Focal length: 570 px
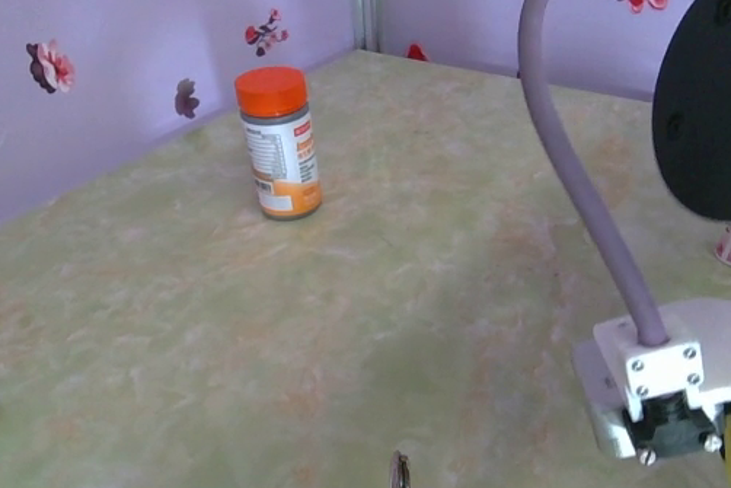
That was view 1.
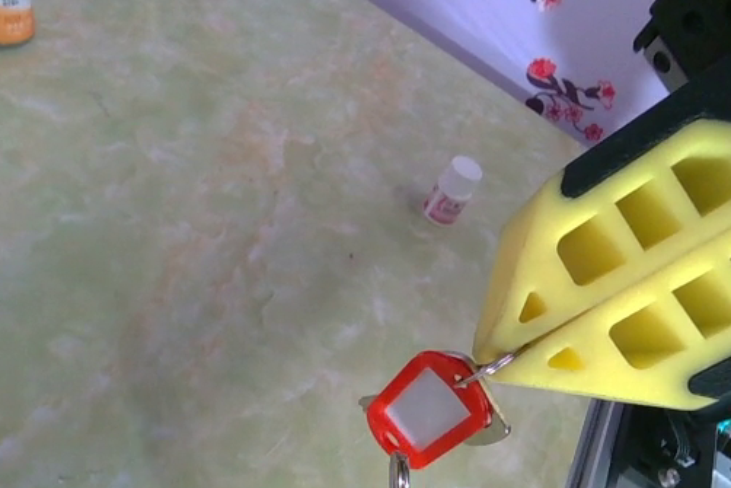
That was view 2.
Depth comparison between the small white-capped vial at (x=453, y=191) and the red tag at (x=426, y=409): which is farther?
That's the small white-capped vial.

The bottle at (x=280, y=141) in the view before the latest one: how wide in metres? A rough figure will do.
I'd say 0.05 m.

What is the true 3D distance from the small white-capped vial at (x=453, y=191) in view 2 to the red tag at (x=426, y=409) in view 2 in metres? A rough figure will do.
I get 0.33 m.

